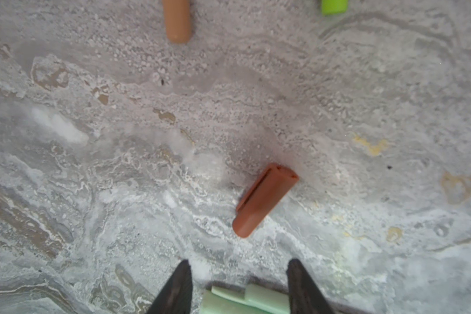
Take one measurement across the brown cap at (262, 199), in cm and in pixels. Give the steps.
Real span ~ 1.4 cm
Edge pixels: (249, 188), (272, 209)
Apparent span = sqrt((272 - 249)**2 + (209 - 188)**2) = 31 px
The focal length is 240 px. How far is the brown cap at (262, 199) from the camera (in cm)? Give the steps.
Depth = focal length * real span / apparent span = 240 * 1.4 / 31 = 10.8 cm
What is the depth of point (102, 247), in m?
0.154
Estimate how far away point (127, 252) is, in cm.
15.2
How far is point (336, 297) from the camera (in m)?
0.136
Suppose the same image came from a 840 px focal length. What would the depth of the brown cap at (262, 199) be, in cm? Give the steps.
Depth = focal length * real span / apparent span = 840 * 1.4 / 31 = 37.9 cm
